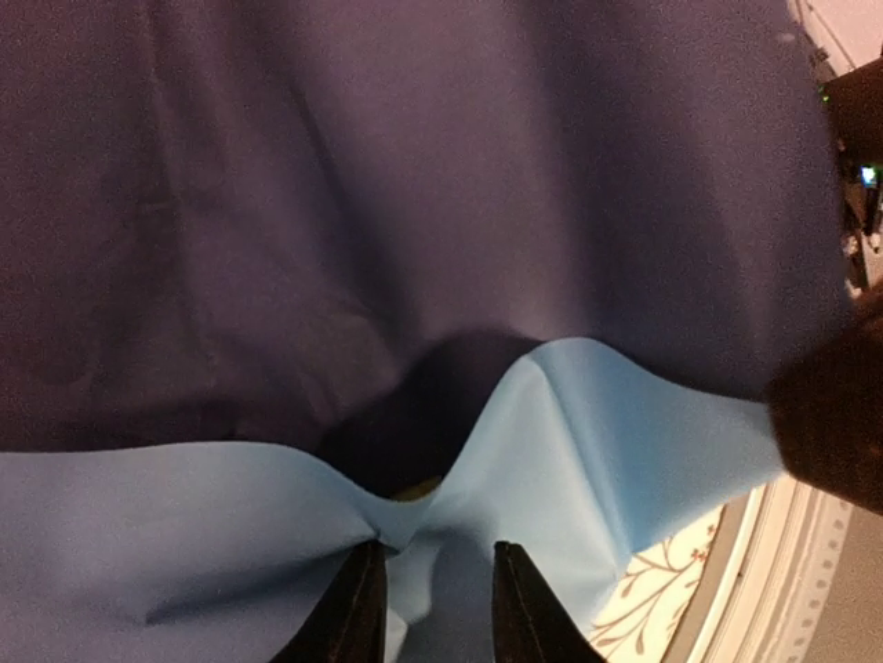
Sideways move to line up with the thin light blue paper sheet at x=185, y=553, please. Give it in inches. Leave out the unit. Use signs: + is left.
1.8

